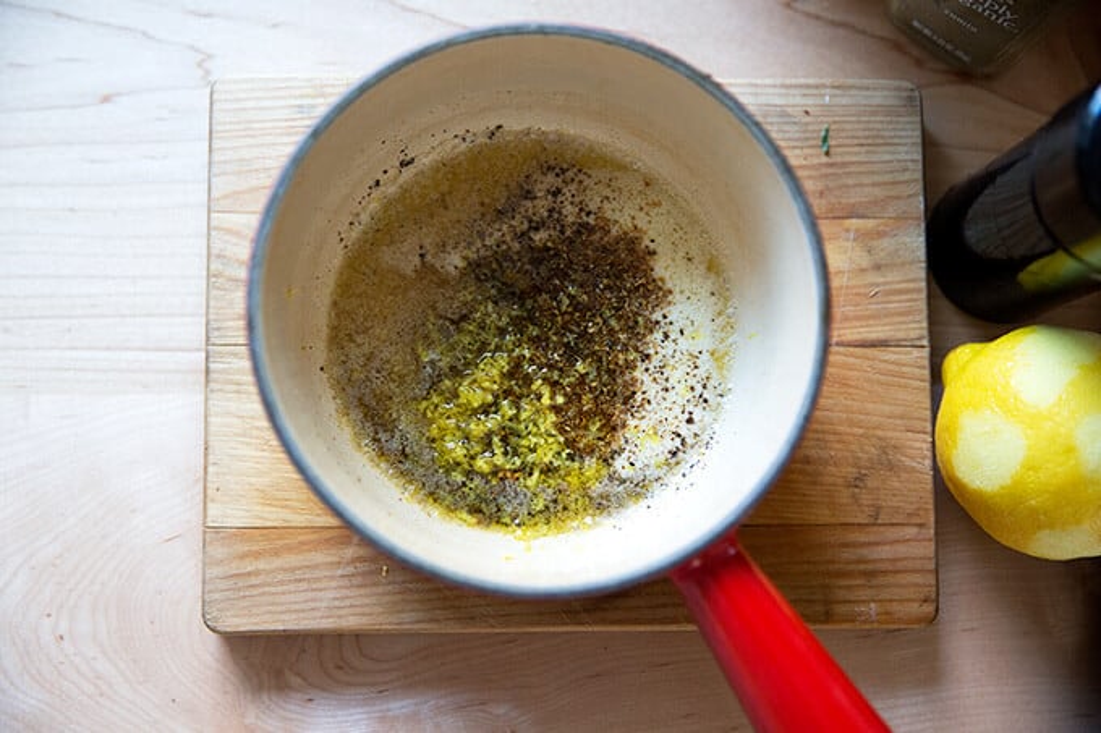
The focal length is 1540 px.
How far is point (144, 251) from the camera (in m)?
0.53
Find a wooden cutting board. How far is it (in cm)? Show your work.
Position in the image: (792, 533)
Opposite edges: (209, 449), (928, 364)
Size in the image = √((928 − 209)² + (449 − 364)²) = 724 px
True size ≈ 23.6 cm
Distance from the camera = focal length × true size ÷ size in the image = 1540 × 23.6 ÷ 724 = 50.2 cm
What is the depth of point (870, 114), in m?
0.51
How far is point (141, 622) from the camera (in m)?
0.53
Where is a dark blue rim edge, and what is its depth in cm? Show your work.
Position in the image: (475, 38)
Opposite edges: (251, 343), (824, 261)
Size in the image = √((824 − 251)² + (343 − 261)²) = 579 px
True size ≈ 16.3 cm
Distance from the camera = focal length × true size ÷ size in the image = 1540 × 16.3 ÷ 579 = 43.4 cm
